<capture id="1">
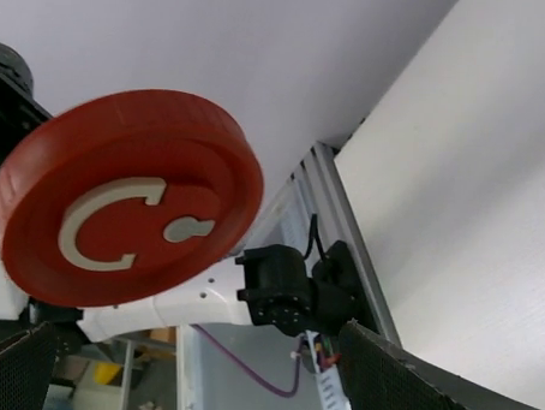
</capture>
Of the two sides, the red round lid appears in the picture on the left.
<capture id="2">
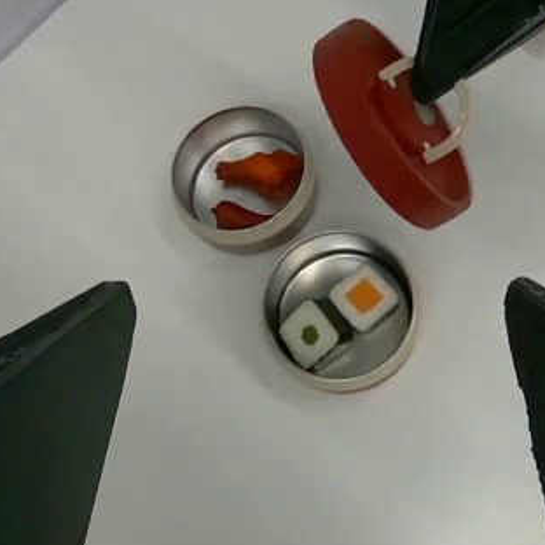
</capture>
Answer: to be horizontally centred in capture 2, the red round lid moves left.
